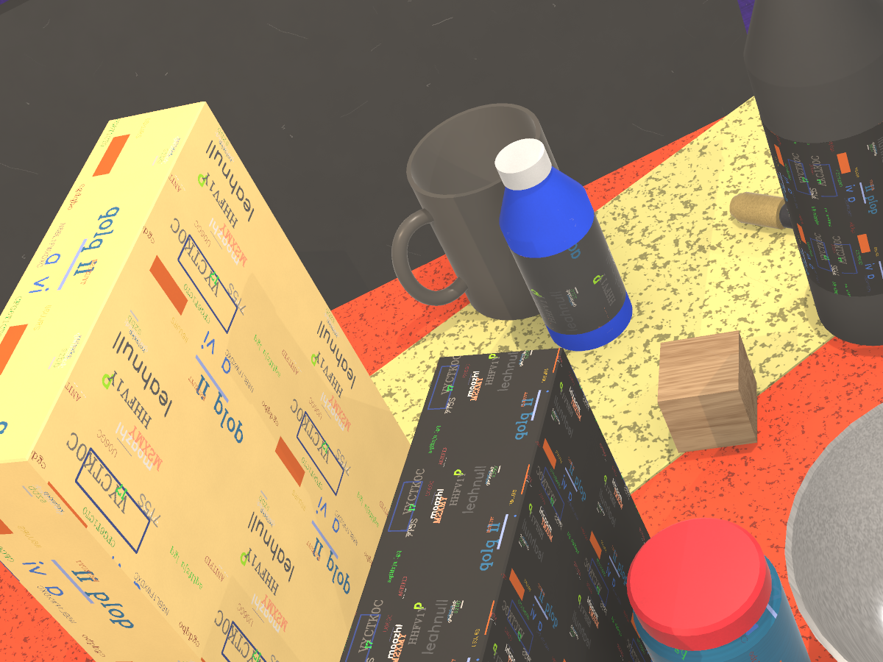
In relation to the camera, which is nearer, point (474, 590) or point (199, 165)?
point (474, 590)

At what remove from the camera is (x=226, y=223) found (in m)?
0.662

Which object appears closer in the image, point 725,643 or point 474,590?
point 474,590

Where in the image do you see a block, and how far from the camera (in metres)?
(708,392), 0.786 metres

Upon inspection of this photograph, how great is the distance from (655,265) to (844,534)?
27.6cm

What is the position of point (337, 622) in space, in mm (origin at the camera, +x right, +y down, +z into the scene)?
(-51, 142, 715)

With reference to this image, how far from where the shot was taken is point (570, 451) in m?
0.609

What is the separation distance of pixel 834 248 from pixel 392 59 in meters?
0.624

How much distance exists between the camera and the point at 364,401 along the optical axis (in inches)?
30.22

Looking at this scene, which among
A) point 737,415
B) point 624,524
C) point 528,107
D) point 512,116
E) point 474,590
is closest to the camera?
point 474,590

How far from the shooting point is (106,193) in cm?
63.1

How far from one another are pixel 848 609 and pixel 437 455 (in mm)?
228

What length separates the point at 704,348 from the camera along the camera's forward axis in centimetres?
80.9

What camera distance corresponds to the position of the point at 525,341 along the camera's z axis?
0.934 meters

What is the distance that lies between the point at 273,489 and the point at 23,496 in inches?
6.09

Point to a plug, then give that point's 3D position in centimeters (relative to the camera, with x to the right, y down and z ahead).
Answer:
[760, 210], at (19.8, -7.5, 91.2)

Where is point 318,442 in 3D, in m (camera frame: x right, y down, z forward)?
(-0.060, 0.055, 0.718)

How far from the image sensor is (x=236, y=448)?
64.9 centimetres

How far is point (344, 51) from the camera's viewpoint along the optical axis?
4.257 feet
